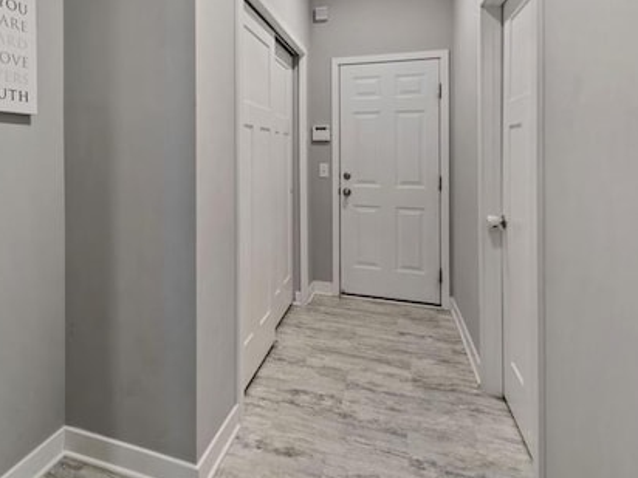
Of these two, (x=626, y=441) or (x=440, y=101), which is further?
(x=440, y=101)

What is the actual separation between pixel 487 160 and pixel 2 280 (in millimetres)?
2250

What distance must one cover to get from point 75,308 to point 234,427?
0.87 meters

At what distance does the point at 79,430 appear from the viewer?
1.79 meters

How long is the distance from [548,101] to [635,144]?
0.51m

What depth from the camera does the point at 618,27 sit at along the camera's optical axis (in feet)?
3.33

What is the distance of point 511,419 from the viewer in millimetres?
2283

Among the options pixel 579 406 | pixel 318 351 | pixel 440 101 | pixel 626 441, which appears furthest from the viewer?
pixel 440 101

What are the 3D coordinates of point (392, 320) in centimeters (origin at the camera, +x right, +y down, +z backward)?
(54, 62, -358)

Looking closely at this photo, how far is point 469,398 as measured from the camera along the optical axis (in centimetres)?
248

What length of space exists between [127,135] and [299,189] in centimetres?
221

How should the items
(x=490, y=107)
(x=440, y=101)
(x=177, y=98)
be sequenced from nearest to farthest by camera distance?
(x=177, y=98) < (x=490, y=107) < (x=440, y=101)

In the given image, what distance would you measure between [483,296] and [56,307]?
205cm

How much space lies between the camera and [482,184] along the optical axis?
8.16ft

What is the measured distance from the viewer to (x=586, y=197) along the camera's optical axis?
1194 mm

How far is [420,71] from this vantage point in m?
3.82

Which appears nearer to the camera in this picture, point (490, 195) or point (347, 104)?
point (490, 195)

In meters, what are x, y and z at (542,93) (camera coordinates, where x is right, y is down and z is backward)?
(0.67, -0.44, -1.46)

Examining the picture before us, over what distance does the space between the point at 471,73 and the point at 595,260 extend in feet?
6.73

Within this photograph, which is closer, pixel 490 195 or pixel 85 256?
pixel 85 256

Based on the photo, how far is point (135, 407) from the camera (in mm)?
1712

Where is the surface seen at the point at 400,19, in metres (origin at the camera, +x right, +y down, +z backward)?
(0.65, -1.82, -3.81)

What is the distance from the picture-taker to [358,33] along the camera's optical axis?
12.7 ft
